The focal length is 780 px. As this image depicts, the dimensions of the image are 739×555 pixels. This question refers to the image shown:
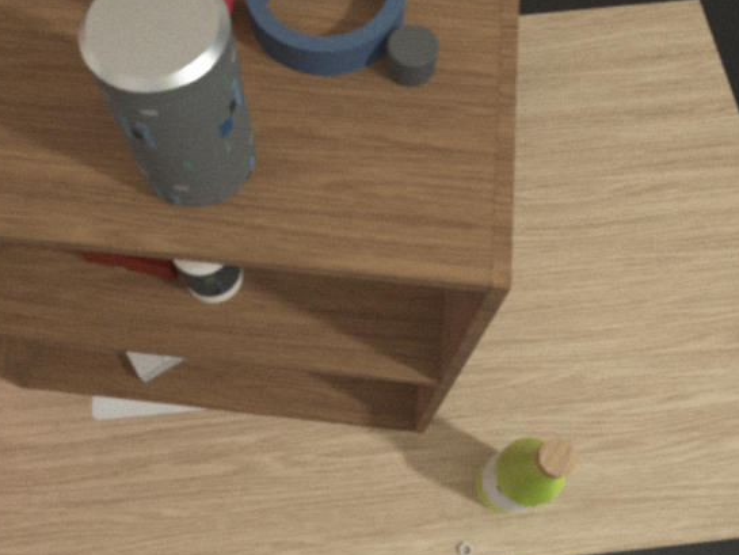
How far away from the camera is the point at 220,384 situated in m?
0.88

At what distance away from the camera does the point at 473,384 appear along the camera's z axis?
0.90 metres

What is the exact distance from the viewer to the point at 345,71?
0.46 meters

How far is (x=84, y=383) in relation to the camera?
0.88 meters

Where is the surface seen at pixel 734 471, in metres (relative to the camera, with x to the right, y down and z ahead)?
(0.395, 0.210, 0.878)

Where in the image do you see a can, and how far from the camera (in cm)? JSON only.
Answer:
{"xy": [172, 83], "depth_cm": 32.0}

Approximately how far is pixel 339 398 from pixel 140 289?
0.30 metres

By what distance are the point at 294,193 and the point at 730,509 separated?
671 millimetres

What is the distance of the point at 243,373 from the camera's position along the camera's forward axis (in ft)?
2.90

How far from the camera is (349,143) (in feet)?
1.47

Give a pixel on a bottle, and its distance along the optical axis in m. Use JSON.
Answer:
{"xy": [525, 474], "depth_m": 0.697}

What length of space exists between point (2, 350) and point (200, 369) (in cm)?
21.0

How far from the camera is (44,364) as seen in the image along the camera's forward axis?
881 millimetres

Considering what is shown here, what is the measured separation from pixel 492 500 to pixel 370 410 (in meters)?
0.16

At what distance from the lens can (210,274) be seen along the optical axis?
60.2cm

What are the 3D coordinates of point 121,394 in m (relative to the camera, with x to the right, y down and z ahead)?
(-0.280, 0.131, 0.872)
